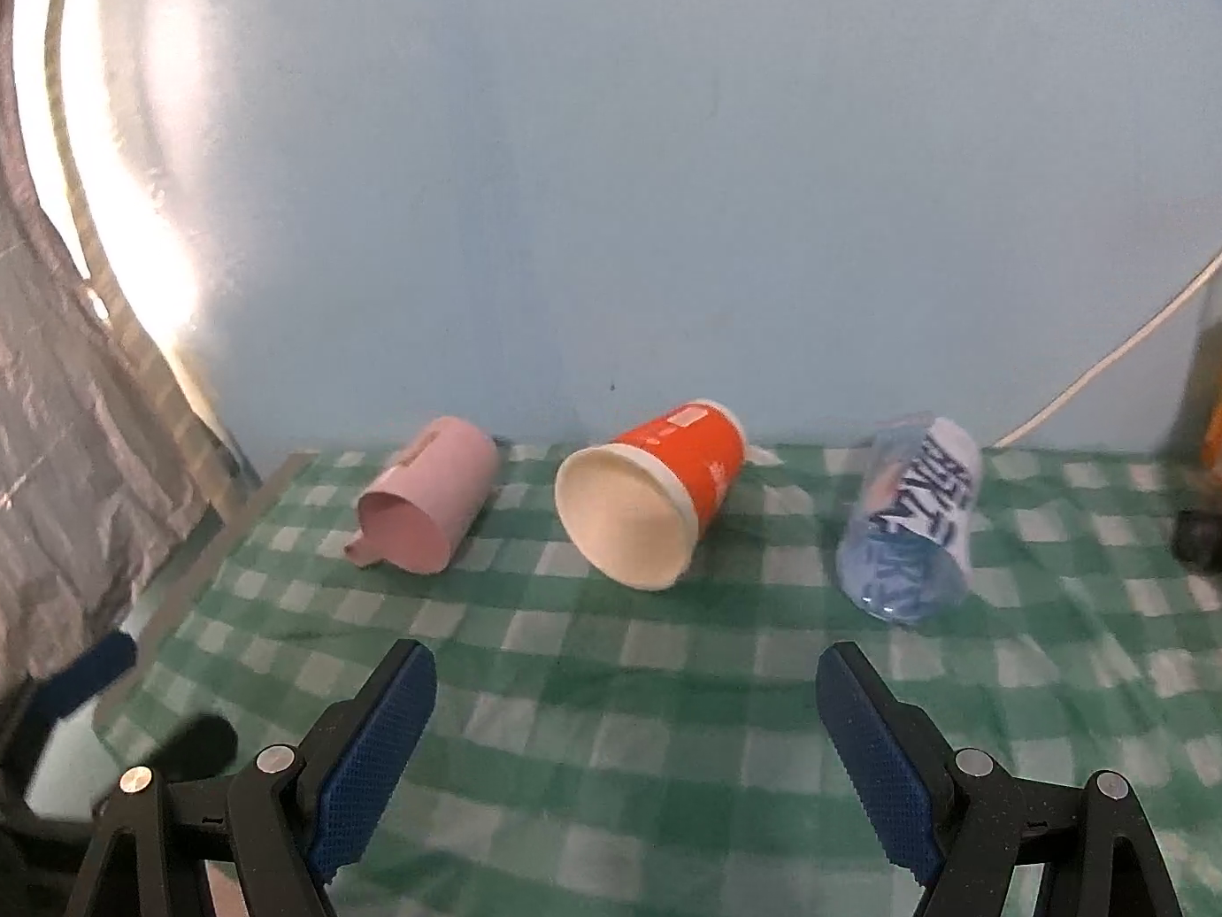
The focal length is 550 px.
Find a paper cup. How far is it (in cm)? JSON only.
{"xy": [636, 500], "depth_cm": 29.8}
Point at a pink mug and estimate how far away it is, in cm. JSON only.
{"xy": [395, 516], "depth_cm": 35.4}
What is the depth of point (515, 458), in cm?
44.9
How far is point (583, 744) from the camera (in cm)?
24.3
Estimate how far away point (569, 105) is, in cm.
27.7
